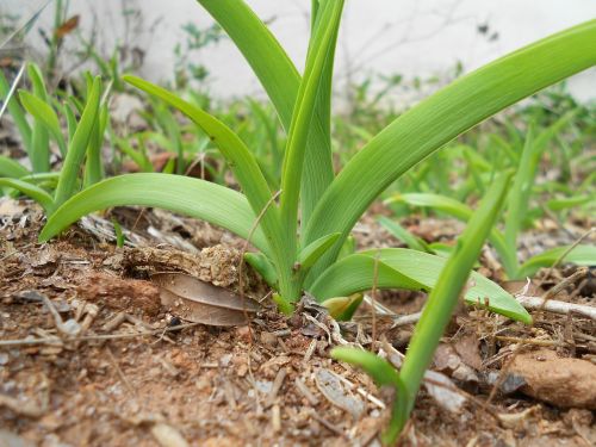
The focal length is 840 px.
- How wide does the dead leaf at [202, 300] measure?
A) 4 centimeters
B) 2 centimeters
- B)
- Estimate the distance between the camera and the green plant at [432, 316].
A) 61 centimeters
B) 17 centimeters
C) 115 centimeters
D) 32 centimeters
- D)
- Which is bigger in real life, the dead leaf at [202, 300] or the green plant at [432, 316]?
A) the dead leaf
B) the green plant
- B)
